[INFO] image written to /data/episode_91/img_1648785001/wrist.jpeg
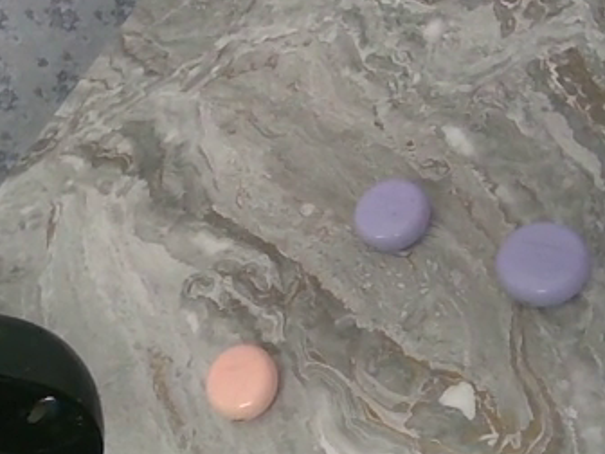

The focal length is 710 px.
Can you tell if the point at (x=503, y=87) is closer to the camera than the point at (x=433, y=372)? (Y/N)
N
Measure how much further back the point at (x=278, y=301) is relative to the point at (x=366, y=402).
Looks like 6.4 centimetres.
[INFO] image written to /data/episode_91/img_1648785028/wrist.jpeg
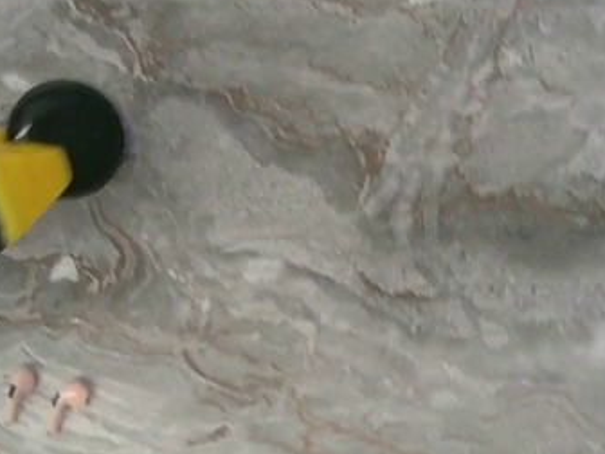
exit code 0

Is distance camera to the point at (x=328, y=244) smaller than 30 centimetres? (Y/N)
N
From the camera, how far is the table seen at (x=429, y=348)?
Maybe 33.9 centimetres.
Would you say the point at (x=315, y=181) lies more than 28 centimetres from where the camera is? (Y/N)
Y
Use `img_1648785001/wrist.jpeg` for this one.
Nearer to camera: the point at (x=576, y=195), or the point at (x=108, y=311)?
The point at (x=576, y=195) is the nearer one.
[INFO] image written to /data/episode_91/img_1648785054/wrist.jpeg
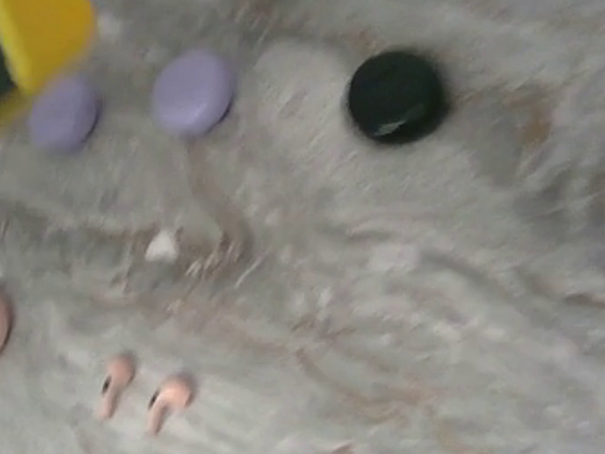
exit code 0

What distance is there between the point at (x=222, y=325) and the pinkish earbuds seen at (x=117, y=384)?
I'd say 6.4 centimetres.
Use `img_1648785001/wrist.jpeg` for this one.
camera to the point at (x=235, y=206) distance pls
Maybe 54.6 centimetres.
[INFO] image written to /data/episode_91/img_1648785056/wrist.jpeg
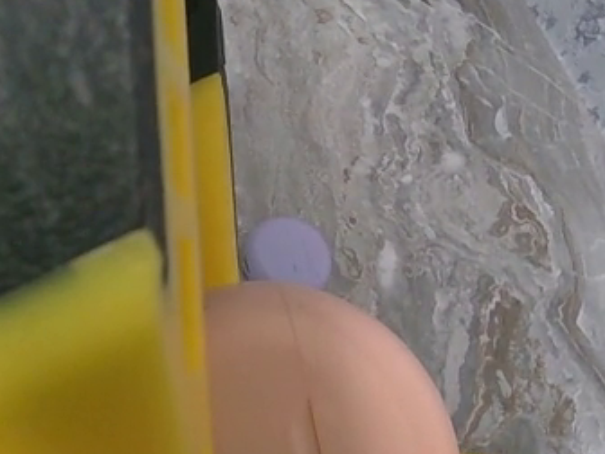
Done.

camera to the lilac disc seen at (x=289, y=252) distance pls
Estimated at 38.1 centimetres.
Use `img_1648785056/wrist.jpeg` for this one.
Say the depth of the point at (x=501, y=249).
About 47.7 centimetres.
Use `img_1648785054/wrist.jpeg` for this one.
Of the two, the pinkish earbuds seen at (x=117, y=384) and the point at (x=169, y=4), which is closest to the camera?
the pinkish earbuds seen at (x=117, y=384)
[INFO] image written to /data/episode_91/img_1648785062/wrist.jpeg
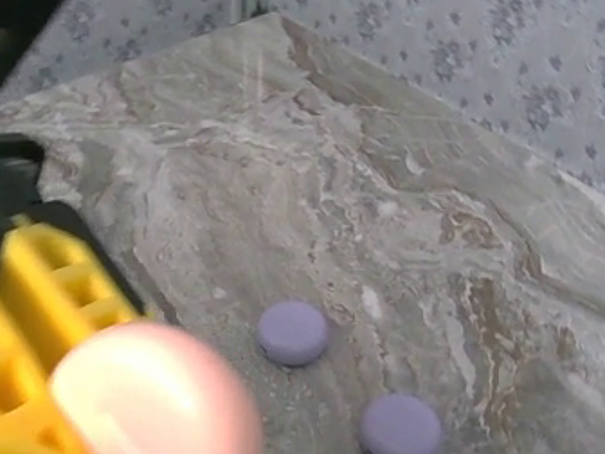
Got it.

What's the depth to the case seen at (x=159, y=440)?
Estimated at 13.1 centimetres.
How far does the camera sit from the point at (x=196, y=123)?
70.0 centimetres or so.
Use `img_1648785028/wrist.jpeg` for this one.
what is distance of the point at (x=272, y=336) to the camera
It's roughly 36.7 centimetres from the lens.
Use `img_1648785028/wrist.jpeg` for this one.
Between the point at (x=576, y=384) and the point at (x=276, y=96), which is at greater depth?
The point at (x=276, y=96) lies farther out.
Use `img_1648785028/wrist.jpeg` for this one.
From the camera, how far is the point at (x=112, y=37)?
Its depth is about 50.7 centimetres.
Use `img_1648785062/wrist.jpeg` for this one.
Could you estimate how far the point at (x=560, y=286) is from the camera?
Roughly 55.0 centimetres.
